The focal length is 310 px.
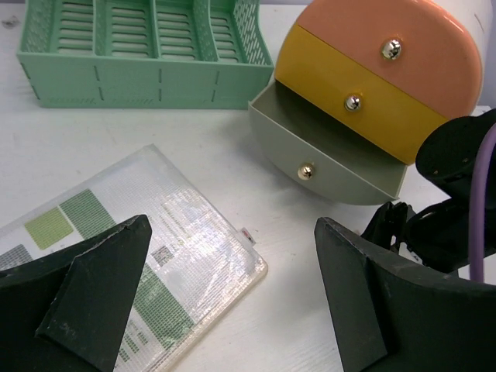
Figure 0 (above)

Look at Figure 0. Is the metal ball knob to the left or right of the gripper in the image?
right

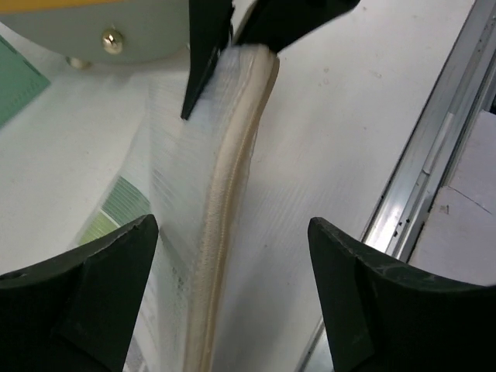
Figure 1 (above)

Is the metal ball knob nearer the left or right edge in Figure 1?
left

